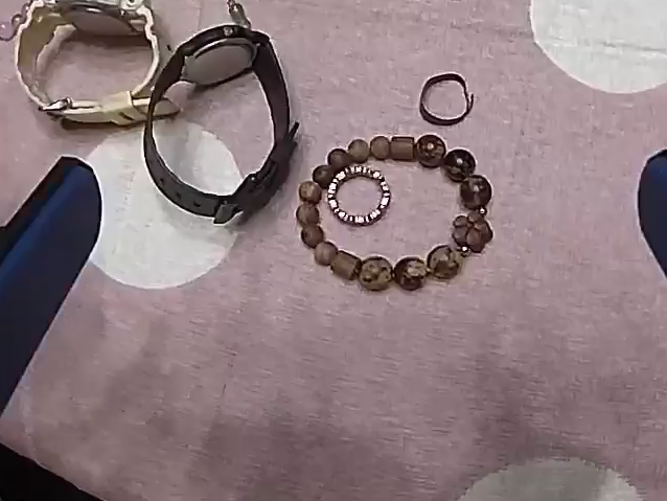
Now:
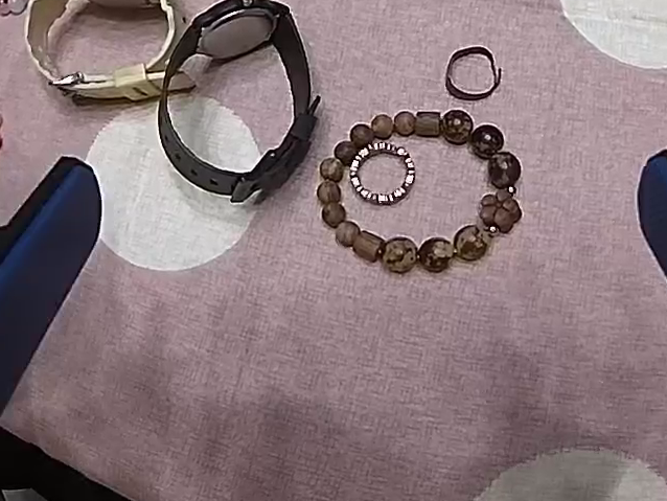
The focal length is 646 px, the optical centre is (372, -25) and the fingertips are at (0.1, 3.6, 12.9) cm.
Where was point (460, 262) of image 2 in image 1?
[433, 280]
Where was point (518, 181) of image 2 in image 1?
[489, 202]
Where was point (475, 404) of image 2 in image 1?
[449, 416]
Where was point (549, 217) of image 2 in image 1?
[520, 237]
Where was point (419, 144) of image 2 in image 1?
[394, 168]
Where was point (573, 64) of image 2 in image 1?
[544, 89]
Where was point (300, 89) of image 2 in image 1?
[280, 115]
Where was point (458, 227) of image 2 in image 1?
[431, 247]
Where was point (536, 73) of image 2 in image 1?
[508, 99]
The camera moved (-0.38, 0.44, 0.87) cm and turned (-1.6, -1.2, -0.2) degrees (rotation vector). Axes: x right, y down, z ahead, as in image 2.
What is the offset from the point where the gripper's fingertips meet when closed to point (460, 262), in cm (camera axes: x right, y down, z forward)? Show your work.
In image 1: (433, 280)
Lens distortion: too large to triangulate
Depth by eye ≈ 19.5 cm
Right of the camera ≈ 2.9 cm
Down from the camera ≈ 9.4 cm
From the fingertips = (right, down, depth) - fingertips = (2.9, 9.4, 19.5) - (0.1, 3.6, 12.9) = (2.8, 5.8, 6.6) cm
Would the fingertips close on that exact spot? no
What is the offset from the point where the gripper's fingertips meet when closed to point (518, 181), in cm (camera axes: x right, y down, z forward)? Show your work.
In image 1: (489, 202)
Lens distortion: noticeable, but triangulation still works here
Corrected for the turn = (489, 202) rotated by (1.6, 1.2, 0.2) degrees = (501, 183)
Disparity in x = 501 - 518 = -17 px
Pixels from centre = 501 - 372 = 129 px
Depth = (focal length · move right - pixels from centre · move ahead) / disparity = (646 · (-0.38) - 129 · 0.87) / (-17) = (-245.48 - 112.23) / (-17) = -357.71 / (-17) = 21.0 cm
Right of the camera ≈ 5.0 cm
Down from the camera ≈ 7.1 cm
From the fingertips = (right, down, depth) - fingertips = (5.0, 7.1, 21.0) - (0.1, 3.6, 12.9) = (4.9, 3.5, 8.1) cm
Would the fingertips close on that exact spot? no
